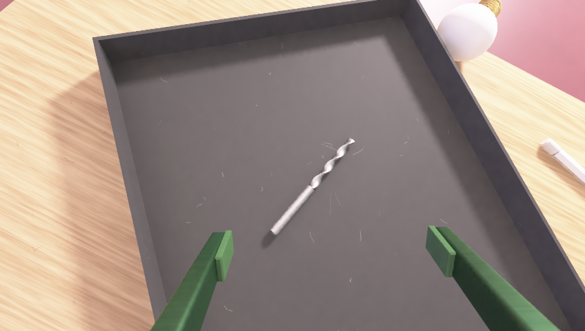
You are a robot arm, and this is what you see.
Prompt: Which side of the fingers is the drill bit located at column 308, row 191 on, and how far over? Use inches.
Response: left by 0.2

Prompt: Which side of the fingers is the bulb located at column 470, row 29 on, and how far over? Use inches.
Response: right by 3.9

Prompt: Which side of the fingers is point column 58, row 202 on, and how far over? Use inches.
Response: left by 5.1

